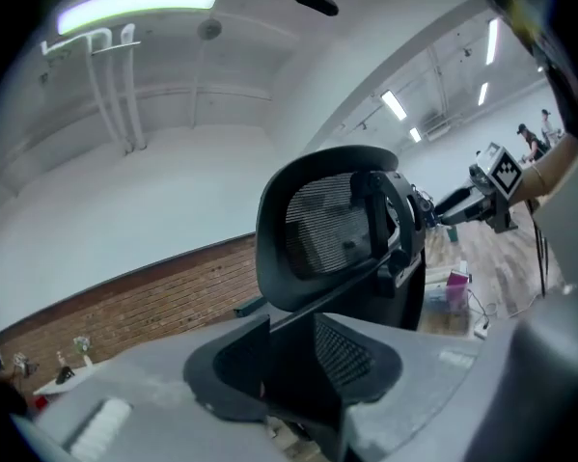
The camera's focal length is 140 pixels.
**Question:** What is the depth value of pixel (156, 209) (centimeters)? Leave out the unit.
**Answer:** 114

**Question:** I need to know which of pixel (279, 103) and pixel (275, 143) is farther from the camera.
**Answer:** pixel (275, 143)

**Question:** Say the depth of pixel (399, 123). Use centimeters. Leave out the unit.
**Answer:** 271

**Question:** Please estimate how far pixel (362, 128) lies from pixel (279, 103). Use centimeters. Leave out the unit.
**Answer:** 215

